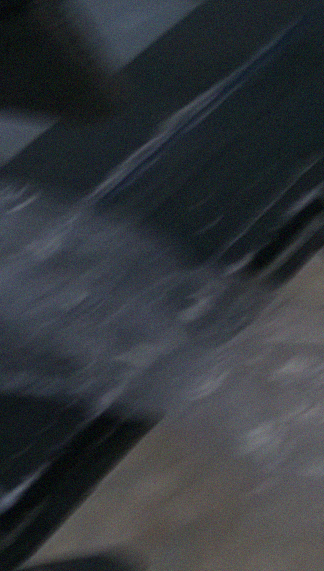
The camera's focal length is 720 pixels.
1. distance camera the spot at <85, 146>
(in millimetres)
288
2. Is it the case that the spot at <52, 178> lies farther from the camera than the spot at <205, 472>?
yes
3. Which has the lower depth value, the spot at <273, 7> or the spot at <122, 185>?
spot at <122, 185>
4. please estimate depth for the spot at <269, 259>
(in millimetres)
250
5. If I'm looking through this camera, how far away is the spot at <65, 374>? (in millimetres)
204
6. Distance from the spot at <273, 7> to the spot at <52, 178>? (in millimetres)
137
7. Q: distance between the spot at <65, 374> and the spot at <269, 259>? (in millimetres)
85
